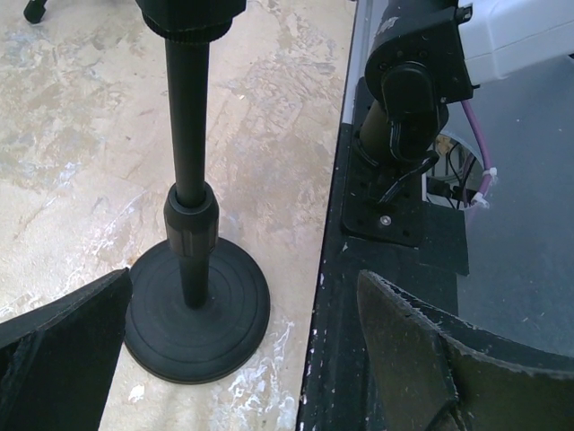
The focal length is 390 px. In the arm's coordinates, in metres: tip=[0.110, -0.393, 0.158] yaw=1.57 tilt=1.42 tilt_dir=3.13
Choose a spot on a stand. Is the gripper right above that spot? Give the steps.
Stand: at (198, 307)
Going straight down, the gripper lands at: (233, 360)
Error right in the picture ~ -0.026 m
Error up in the picture ~ 0.033 m
Picture right, in the arm's axes = (cos(yaw), sin(yaw)) = (cos(1.57), sin(1.57)) = (0.001, 1.000)
Picture up, in the arm's axes = (-sin(yaw), cos(yaw)) = (-1.000, 0.001)
Move = error right * picture right + error up * picture up = -0.026 * (0.001, 1.000) + 0.033 * (-1.000, 0.001) = (-0.033, -0.026) m
Goal = tip + move = (0.110, -0.393) + (-0.033, -0.026) = (0.077, -0.419) m
Length of the move = sqrt((-0.033)**2 + (-0.026)**2) = 0.042 m
Lined up (within 0.02 m)? 0.042 >= 0.02, so no
